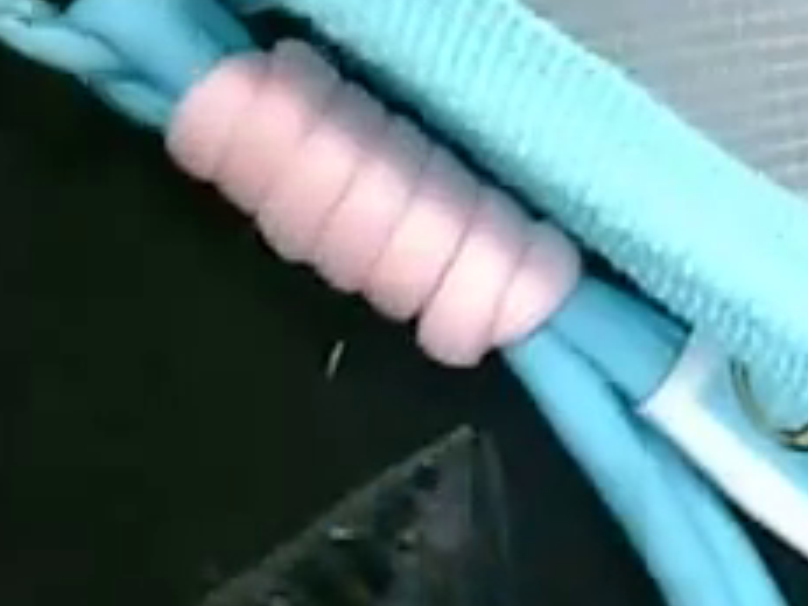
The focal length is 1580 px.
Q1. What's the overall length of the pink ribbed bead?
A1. 1.4 inches

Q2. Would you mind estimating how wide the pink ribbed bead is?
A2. 0.6 inches

